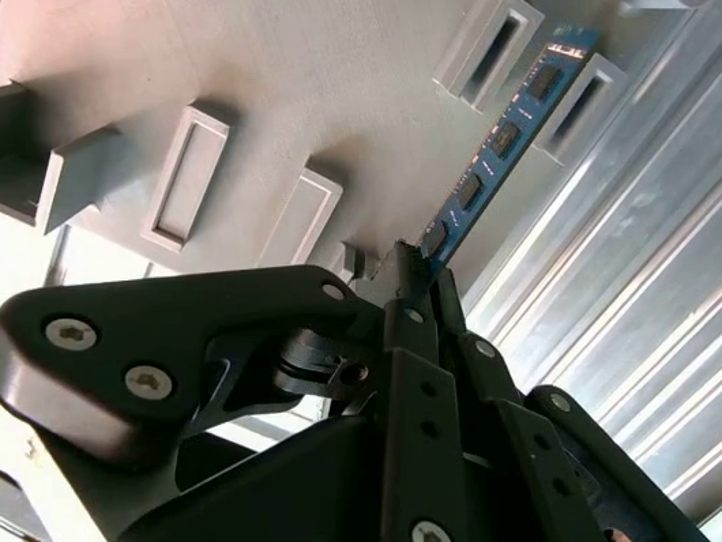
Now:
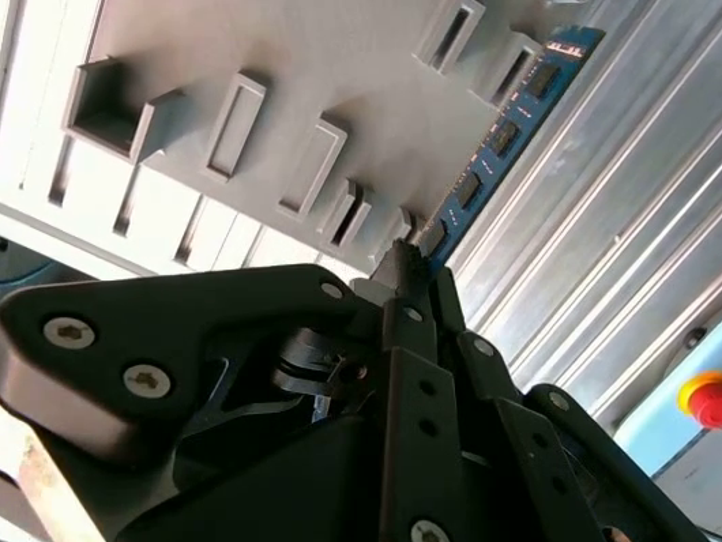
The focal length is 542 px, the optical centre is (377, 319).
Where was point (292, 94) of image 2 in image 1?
[267, 133]
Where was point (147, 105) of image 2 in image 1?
[56, 152]
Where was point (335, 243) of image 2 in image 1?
hidden
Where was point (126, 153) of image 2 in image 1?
[28, 217]
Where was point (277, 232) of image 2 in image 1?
hidden
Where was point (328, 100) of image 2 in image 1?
[318, 140]
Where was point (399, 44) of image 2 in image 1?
[416, 65]
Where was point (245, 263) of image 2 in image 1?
hidden
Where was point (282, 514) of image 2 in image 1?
on the gripper
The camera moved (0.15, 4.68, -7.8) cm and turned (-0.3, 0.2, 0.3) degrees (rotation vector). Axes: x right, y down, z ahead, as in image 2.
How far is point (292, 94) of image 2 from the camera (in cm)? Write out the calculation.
Same point in image 1: (267, 133)
Lens distortion: small
With the camera's turn undone = (267, 133) rotated by (0.3, -0.2, -0.3) degrees = (264, 130)
Shift in y = 130 − 94 = 36 px
Pixels from centre = 130 − 319 = -189 px
Depth = (focal length × move down − pixels from centre × move ahead) / shift = (542 × 4.68 − (-189) × (-7.8)) / 36 = (2536.56 − 1474.2) / 36 = 1062.36 / 36 = 29.5 cm
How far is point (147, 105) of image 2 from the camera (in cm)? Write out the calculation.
Same point in image 1: (56, 152)
Lens distortion: small
With the camera's turn undone = (56, 152) rotated by (0.3, -0.2, -0.3) degrees = (52, 150)
Shift in x = 52 − 147 = -95 px
Pixels from centre = 52 − 377 = -325 px
Depth = (focal length × move right − pixels from centre × move ahead) / shift = (542 × 0.15 − (-325) × (-7.8)) / (-95) = (81.3 − 2535) / (-95) = -2453.7 / (-95) = 25.8 cm
